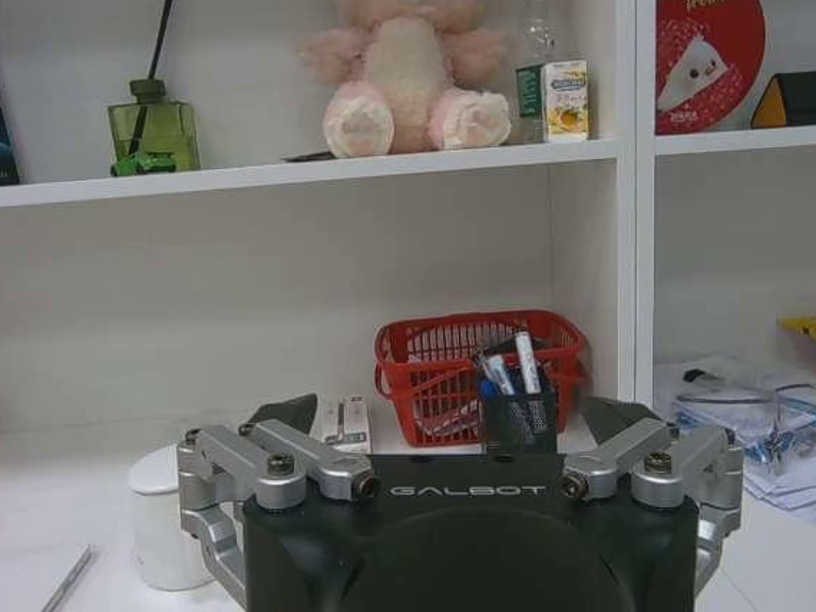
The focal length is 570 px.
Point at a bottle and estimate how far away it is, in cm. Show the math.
Position in the image: (152, 128)
Edges: (112, 129), (193, 123)
Span in pixels = sqrt((193 - 112)^2 + (129 - 123)^2) = 81 px
Actual span ≈ 9.8 cm
Distance = focal length * actual span / span in pixels = 570 * 9.8 / 81 = 69.0 cm
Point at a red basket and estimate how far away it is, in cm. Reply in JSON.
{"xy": [426, 369], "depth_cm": 61.7}
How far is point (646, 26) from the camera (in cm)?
51.8
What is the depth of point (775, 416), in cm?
60.7
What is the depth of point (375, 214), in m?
0.77
